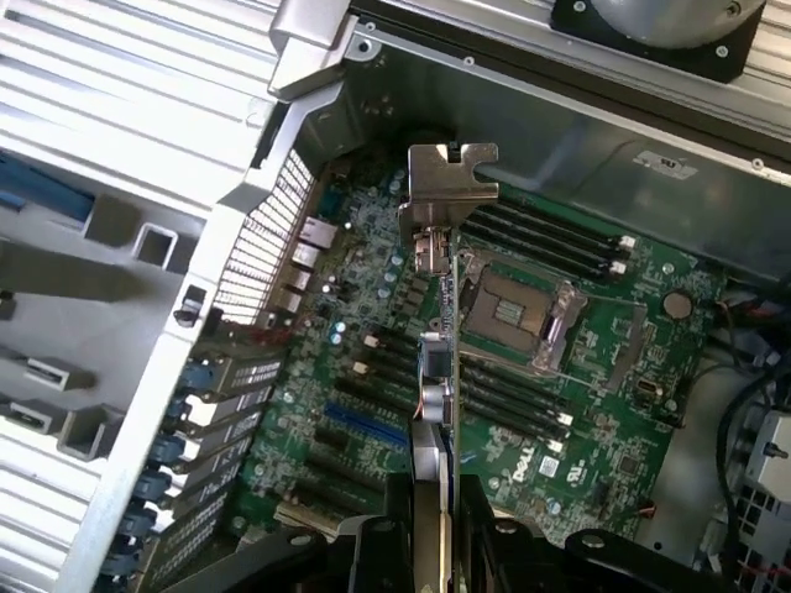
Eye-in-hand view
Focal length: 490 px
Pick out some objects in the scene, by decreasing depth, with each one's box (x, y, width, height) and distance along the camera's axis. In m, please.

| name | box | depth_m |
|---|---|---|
| green motherboard | [229, 168, 496, 376] | 0.355 |
| black cable | [707, 335, 48, 33] | 0.348 |
| black cable | [716, 352, 75, 229] | 0.320 |

